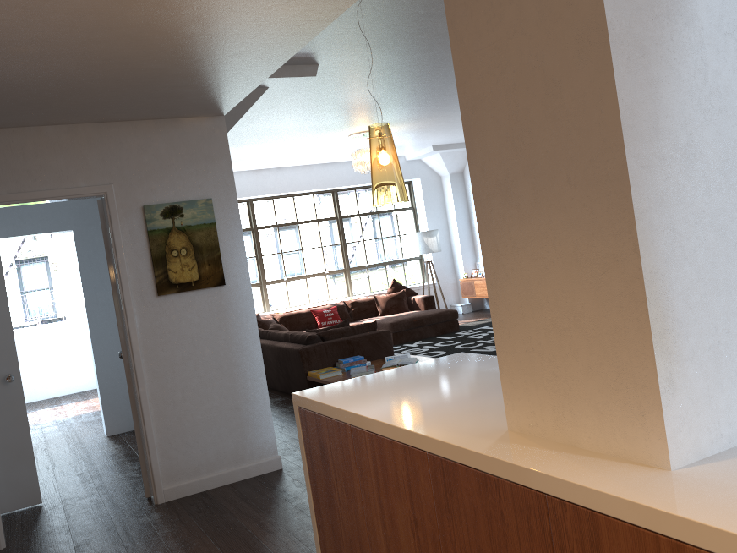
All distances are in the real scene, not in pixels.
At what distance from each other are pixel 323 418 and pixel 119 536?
2131 millimetres

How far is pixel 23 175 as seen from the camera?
4.68m

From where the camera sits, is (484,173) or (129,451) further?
(129,451)

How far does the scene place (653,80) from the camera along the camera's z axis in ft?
5.37

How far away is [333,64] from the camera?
20.4ft

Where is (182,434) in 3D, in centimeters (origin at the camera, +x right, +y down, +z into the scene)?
(-124, 105, 504)

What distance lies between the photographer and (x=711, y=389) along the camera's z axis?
1680mm

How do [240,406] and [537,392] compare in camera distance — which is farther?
[240,406]

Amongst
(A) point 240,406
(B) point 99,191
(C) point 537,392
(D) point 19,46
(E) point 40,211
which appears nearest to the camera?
(C) point 537,392

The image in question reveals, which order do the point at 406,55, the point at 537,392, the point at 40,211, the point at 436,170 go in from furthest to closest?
the point at 436,170
the point at 40,211
the point at 406,55
the point at 537,392

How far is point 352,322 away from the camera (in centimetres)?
1172

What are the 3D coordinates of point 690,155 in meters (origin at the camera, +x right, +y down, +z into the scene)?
(0.73, -0.28, 1.68)

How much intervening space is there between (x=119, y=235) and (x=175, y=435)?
4.48 ft

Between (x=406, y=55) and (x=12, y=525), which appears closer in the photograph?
(x=12, y=525)

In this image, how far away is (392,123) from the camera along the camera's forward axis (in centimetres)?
968

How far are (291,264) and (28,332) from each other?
13.8 ft

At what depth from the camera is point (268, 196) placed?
1274cm

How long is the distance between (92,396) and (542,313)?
9589 mm

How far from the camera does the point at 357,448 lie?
275 centimetres

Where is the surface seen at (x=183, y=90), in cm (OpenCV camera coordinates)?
(-107, -107, 436)

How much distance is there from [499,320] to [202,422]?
345cm

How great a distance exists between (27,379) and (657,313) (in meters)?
10.8

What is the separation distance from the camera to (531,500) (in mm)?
1811
